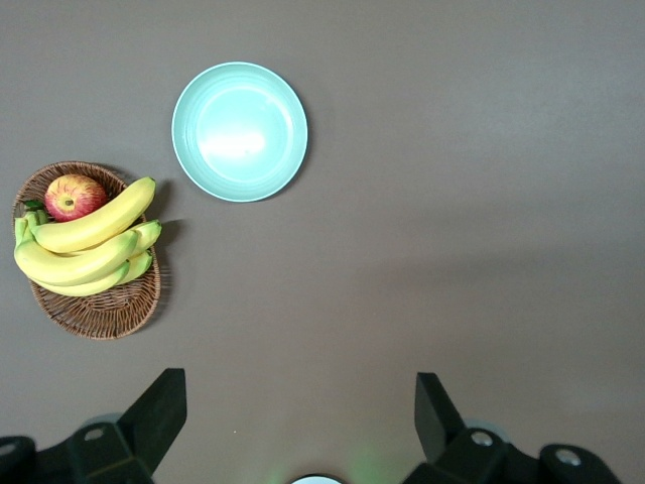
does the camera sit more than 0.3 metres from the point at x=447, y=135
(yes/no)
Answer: Yes
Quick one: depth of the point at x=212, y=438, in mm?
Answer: Around 685 millimetres
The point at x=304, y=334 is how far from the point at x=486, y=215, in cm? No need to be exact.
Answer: Around 35 centimetres
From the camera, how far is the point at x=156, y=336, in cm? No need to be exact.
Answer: Around 65 centimetres
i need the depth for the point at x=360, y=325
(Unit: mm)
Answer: Around 647 millimetres
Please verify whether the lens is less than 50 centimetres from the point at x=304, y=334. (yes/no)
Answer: No
